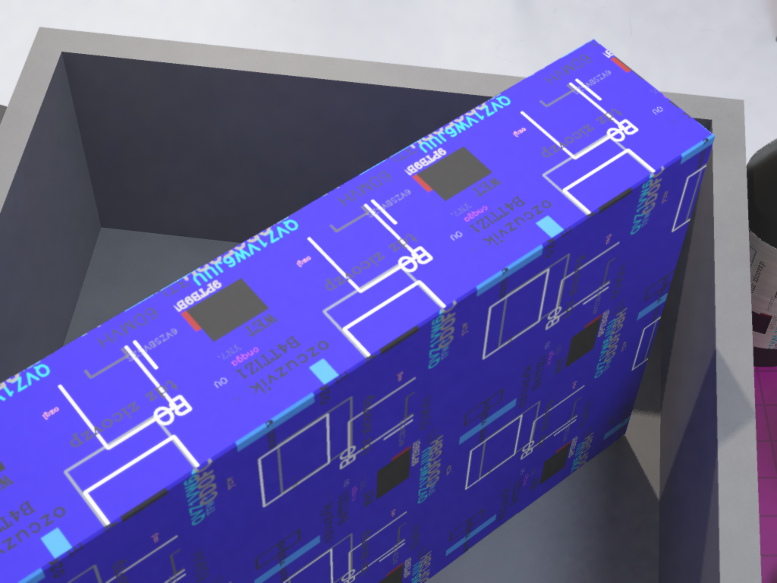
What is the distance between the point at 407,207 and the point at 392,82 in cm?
15.4

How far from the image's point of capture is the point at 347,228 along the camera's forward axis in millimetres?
440

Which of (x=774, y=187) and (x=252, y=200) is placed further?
(x=252, y=200)

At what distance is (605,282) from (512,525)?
14.8 cm

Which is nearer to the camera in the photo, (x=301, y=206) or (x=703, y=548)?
(x=703, y=548)

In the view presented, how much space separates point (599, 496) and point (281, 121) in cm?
21.2

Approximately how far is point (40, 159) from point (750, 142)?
53.91 inches

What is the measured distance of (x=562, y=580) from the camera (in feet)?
1.903

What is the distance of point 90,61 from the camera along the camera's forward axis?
1.955ft

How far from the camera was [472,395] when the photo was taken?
480mm

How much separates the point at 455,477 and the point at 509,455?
3.2 centimetres

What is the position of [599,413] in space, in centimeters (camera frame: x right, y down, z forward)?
(8.7, 5.0, 58.0)

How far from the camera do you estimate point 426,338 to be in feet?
1.400

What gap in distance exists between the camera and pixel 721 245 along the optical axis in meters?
0.538

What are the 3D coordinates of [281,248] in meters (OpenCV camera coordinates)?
(-0.033, -0.013, 0.434)

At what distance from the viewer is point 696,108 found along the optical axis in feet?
1.906

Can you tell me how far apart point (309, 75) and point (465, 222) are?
0.171 metres

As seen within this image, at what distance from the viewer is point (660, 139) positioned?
0.465 m

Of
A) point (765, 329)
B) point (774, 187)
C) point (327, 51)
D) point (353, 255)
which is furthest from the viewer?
point (327, 51)

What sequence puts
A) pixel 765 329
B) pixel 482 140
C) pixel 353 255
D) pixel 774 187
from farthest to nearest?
pixel 765 329, pixel 774 187, pixel 482 140, pixel 353 255

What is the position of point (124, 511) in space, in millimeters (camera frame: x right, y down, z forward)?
(-71, 59, 379)

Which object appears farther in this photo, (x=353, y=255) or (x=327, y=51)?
(x=327, y=51)

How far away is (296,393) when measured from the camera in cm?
40.3
